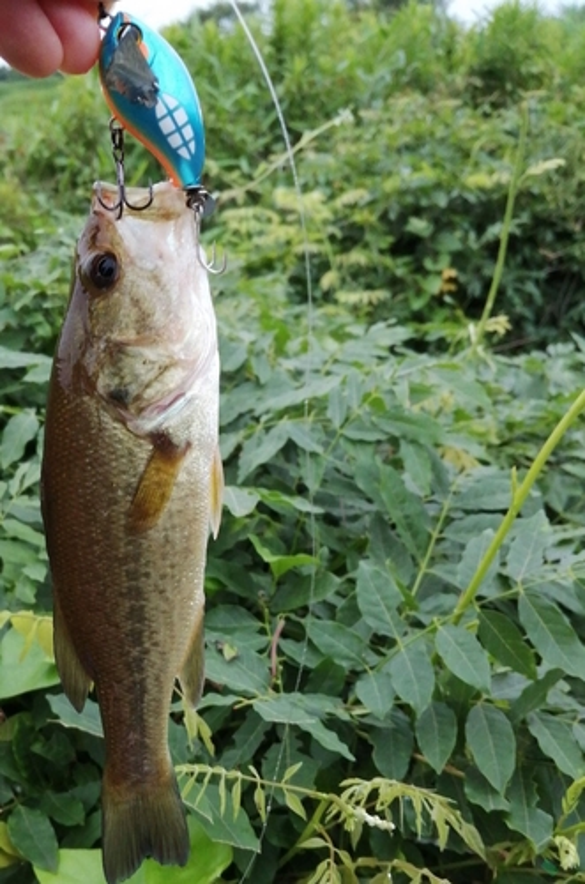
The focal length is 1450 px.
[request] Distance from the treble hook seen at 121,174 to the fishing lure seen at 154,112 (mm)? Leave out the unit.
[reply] 20
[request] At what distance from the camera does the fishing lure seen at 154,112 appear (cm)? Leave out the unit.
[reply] 40.4
